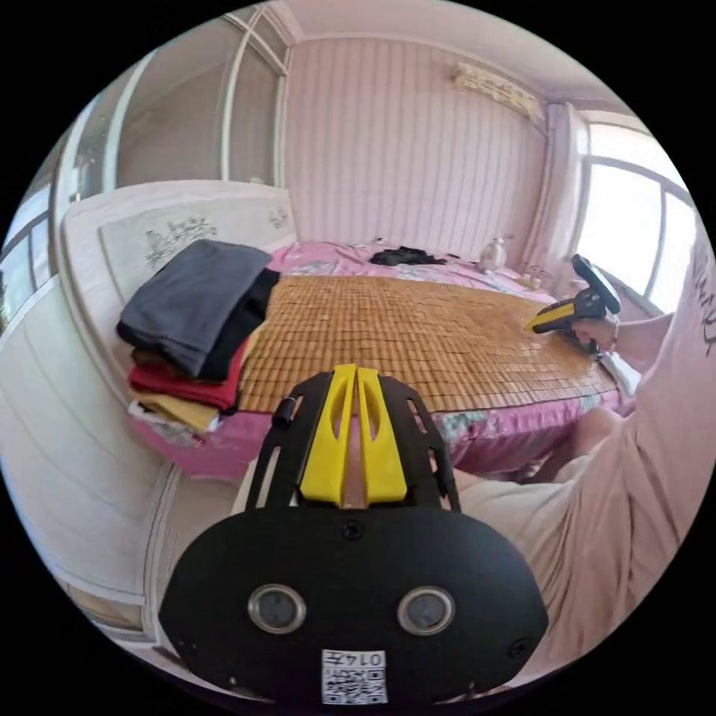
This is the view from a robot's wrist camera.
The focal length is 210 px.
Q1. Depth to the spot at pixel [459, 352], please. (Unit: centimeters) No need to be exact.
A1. 70 cm.

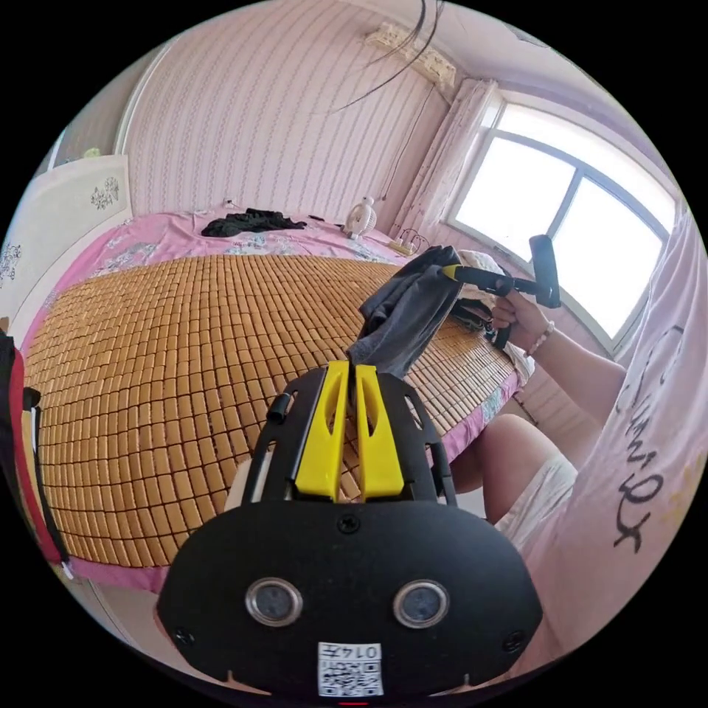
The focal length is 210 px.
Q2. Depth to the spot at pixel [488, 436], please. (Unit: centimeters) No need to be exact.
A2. 54 cm.

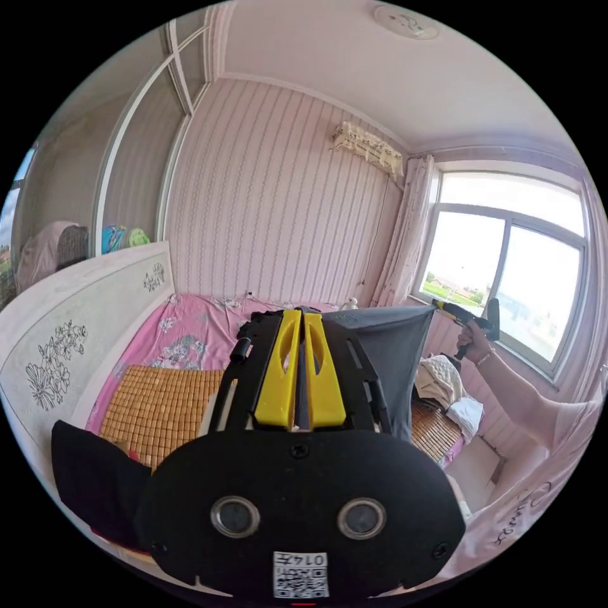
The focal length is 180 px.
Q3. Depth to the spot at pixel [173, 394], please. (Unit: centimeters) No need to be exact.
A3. 74 cm.

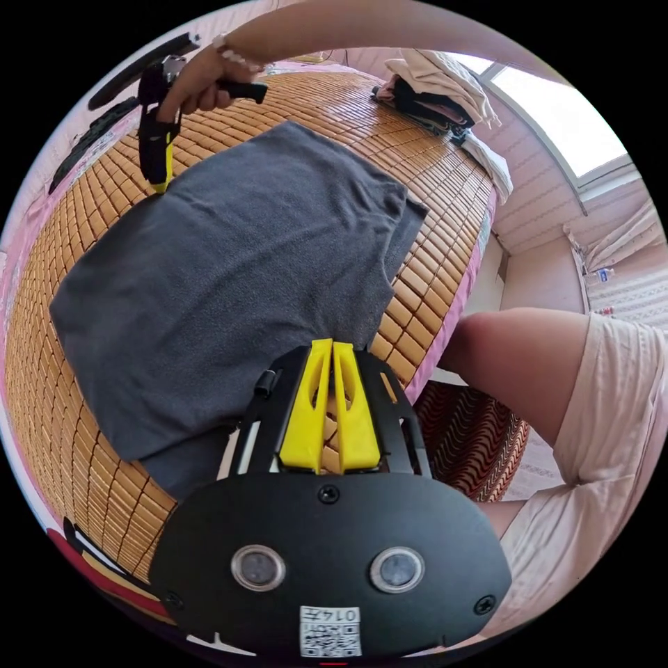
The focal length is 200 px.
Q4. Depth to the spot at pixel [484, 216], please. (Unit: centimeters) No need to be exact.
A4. 40 cm.

